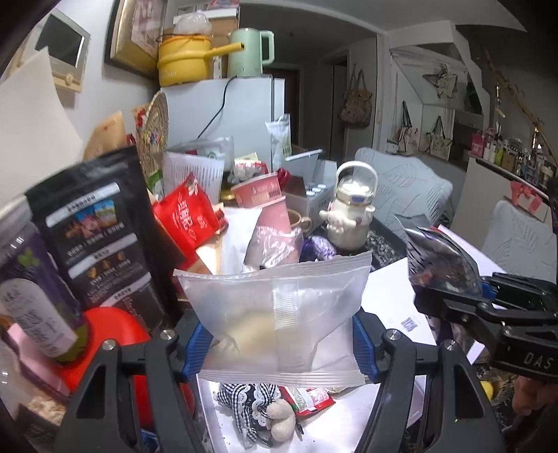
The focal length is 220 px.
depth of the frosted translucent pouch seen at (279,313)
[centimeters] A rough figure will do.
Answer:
8 centimeters.
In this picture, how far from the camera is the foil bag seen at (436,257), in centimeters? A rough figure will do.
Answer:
10 centimeters.
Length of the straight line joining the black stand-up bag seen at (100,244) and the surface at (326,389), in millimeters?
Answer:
296 millimeters.
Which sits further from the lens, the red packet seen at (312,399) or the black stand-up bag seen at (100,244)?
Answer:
The red packet.
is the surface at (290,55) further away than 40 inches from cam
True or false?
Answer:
True.
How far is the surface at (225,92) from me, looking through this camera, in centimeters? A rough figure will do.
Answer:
67 centimeters.
